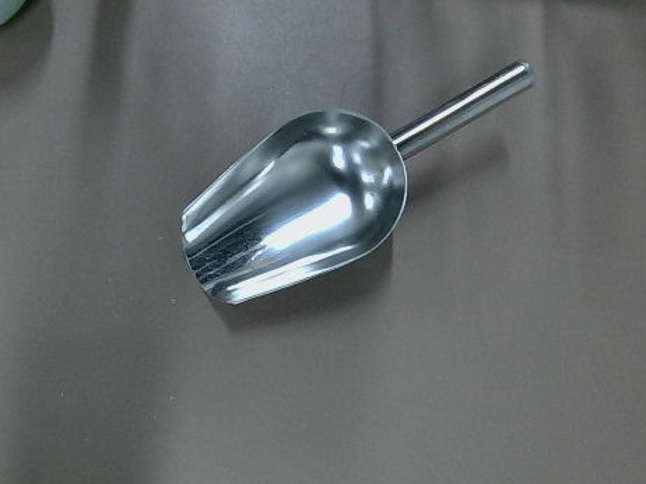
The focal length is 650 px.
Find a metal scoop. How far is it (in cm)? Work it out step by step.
Position in the image: (312, 197)
Opposite edges: (332, 111), (392, 230)
Span in pixels = √((392 − 332)² + (230 − 111)²) = 133 px
Actual span ≈ 8.3 cm
Depth = focal length × actual span / span in pixels = 650 × 8.3 / 133 = 40.6 cm
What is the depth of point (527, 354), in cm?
41.8
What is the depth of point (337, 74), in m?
0.45
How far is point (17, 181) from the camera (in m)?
0.44
